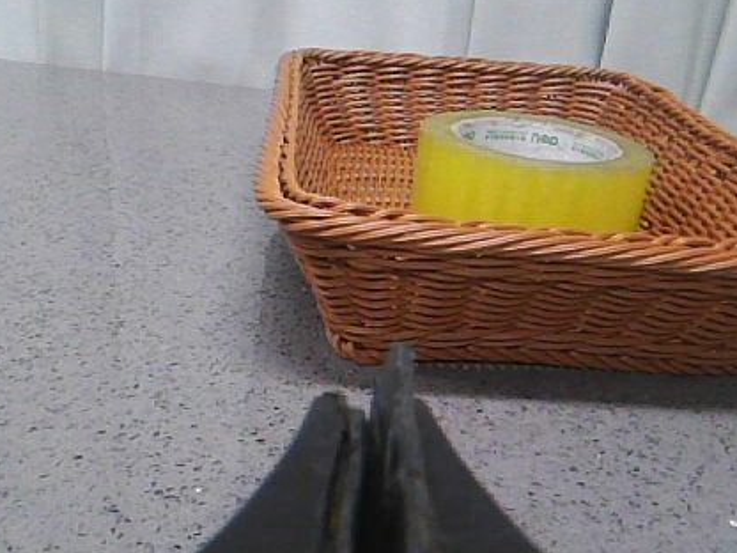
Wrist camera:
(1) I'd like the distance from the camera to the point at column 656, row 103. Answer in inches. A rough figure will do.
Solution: 21 in
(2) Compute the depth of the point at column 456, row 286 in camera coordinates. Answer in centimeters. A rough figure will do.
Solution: 30 cm
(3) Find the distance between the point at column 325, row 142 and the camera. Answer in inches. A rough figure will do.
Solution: 22 in
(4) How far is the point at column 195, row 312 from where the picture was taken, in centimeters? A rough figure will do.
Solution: 35 cm
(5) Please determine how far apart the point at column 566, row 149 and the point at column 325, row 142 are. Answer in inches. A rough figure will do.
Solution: 7 in
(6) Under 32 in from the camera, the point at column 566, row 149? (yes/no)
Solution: yes
